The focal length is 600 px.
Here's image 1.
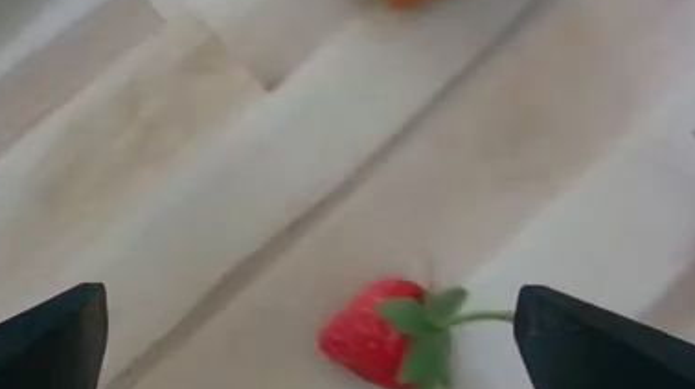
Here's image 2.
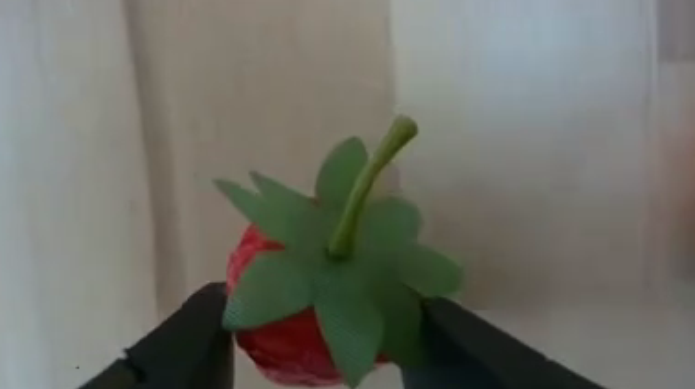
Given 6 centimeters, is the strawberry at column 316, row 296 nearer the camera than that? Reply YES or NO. NO
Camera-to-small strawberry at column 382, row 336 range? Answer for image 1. 16.3 centimeters
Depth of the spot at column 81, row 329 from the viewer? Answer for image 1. 8.7 centimeters
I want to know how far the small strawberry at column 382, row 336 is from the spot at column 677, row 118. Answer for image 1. 12.9 centimeters
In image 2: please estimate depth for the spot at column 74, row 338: 12.2 centimeters
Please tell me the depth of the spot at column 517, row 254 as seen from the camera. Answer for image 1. 20.1 centimeters
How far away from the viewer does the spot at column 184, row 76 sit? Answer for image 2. 11.6 centimeters
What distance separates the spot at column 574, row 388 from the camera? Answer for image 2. 7.1 centimeters
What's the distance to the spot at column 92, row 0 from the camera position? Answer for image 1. 20.1 centimeters
